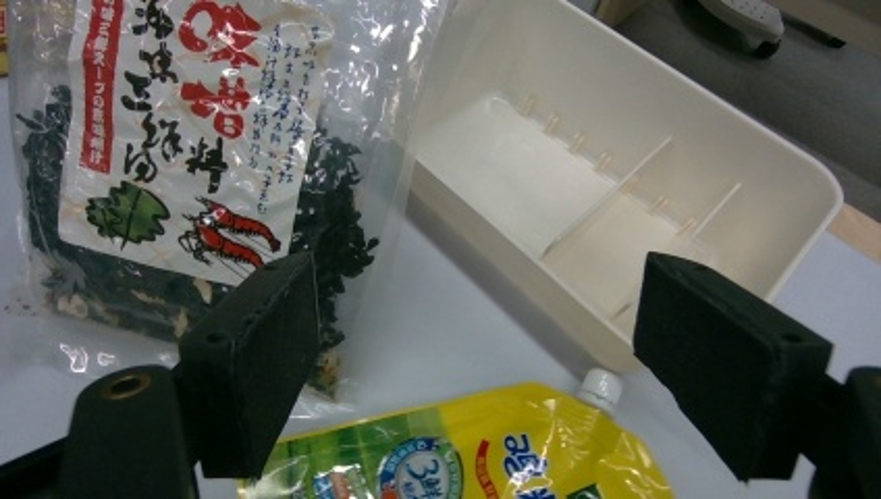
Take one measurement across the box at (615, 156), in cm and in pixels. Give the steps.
Physical size ~ 15.9 cm
Opposite edges: (528, 294), (670, 71)
Size in pixels = sqrt((670 - 528)**2 + (294 - 71)**2) = 264 px
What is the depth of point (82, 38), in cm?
17.5
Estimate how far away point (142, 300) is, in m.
0.207
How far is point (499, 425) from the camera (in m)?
0.228
